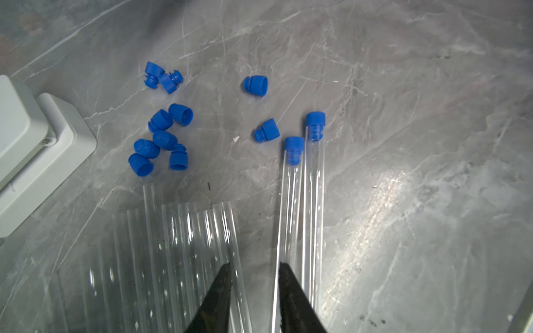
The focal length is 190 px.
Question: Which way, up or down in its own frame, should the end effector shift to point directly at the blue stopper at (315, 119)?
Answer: up

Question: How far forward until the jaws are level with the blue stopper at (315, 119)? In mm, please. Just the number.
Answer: 87

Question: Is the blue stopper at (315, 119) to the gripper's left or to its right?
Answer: right

